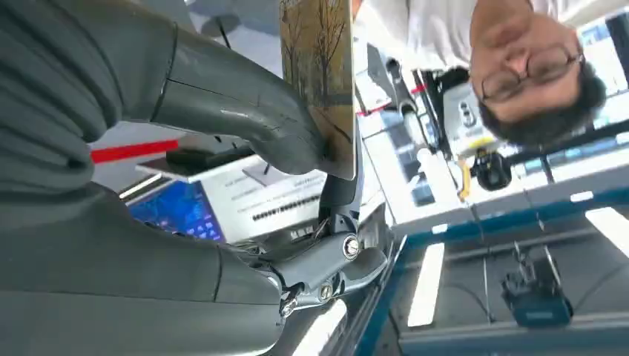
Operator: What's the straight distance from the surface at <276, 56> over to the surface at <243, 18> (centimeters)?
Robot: roughly 93.5 cm
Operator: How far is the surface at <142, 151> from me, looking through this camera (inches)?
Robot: roughly 48.5 in
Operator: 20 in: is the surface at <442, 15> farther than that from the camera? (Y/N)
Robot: Y
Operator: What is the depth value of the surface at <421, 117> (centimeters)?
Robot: roughly 179.2 cm
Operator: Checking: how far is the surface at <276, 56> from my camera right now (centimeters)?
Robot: roughly 320.6 cm
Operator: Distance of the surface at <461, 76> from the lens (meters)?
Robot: roughly 1.699 m
